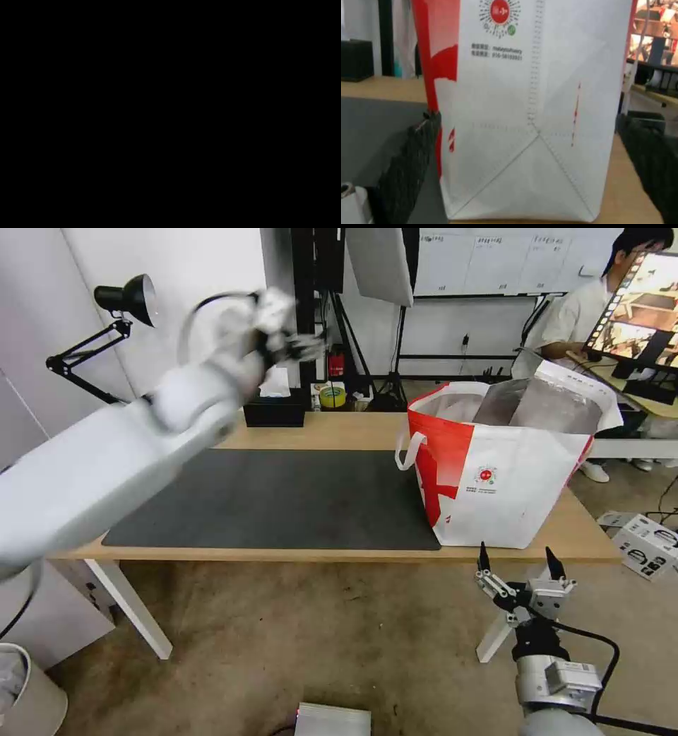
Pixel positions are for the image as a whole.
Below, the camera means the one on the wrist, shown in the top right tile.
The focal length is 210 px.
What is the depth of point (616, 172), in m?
0.403
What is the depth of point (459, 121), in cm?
24.4
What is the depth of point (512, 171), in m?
0.248
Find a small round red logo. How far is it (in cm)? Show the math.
Position in the image: (500, 9)
Endpoints: (489, 10), (509, 10)
Size in the image = 509 - 489 = 20 px
Real size ≈ 2.1 cm
Depth = focal length * real size / size in the image = 210 * 2.1 / 20 = 22.1 cm
